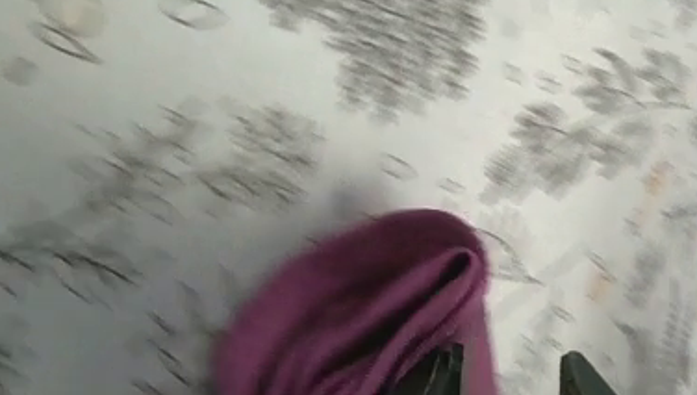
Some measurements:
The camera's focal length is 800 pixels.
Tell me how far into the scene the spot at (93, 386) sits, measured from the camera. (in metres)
0.12 m
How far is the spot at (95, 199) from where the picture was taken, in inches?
4 in
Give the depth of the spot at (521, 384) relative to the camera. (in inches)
8 in
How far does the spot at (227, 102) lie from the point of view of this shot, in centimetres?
12 cm
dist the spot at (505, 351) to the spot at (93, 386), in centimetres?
11 cm
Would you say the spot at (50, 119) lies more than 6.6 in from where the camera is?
No
